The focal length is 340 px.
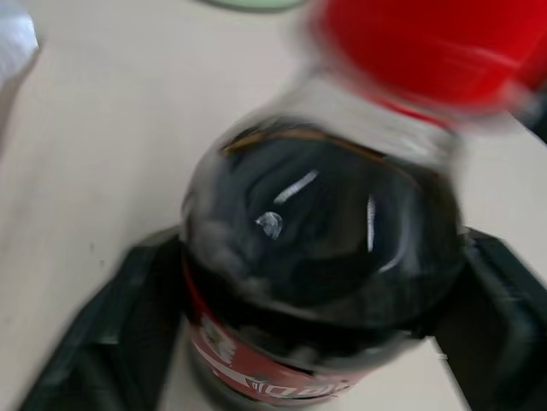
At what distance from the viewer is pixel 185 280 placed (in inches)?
2.96

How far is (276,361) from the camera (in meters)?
0.064

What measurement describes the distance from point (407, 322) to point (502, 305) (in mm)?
17

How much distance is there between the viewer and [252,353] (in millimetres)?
66

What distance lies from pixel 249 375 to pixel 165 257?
0.104 feet

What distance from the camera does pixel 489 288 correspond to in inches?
2.47

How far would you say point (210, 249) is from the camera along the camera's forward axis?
0.217 ft

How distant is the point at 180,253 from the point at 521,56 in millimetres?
76

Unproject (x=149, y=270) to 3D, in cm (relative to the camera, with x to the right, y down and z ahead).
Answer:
(-2.3, 1.3, 6.6)

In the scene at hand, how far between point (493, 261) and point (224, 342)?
57 millimetres

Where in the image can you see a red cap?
(436, 47)

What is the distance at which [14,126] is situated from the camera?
0.183 meters

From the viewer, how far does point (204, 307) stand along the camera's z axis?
2.71 inches

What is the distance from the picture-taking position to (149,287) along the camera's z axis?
0.065 m

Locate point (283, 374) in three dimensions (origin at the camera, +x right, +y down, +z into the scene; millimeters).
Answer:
(3, 34, 67)
